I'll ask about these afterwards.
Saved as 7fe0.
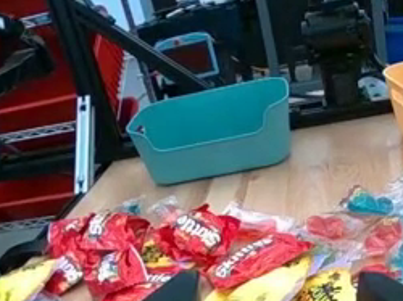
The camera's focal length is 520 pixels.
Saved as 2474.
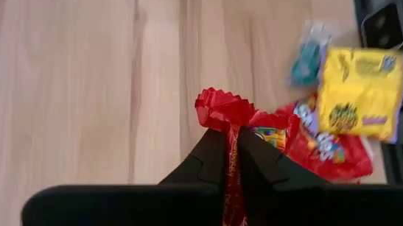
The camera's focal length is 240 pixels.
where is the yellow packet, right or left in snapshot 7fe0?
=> Left.
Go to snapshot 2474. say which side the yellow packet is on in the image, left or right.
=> Right.
